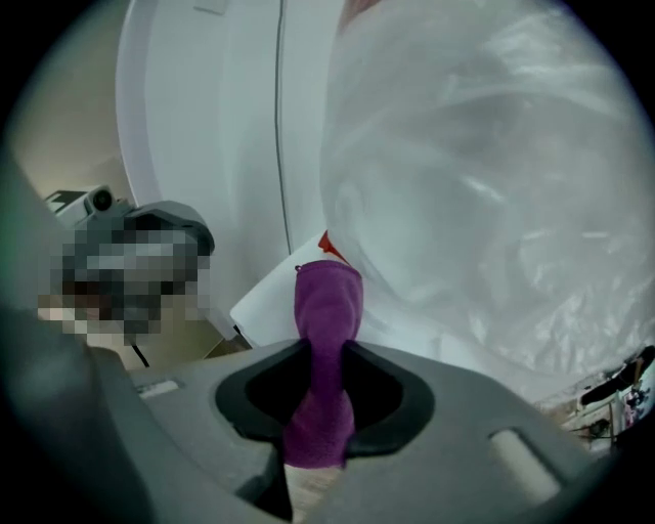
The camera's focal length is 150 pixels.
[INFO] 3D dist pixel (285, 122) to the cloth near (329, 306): 391 mm
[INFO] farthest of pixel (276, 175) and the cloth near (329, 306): Pixel (276, 175)
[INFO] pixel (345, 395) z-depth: 90 mm
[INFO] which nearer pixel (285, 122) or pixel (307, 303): Pixel (307, 303)
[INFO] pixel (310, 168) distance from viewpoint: 307 mm
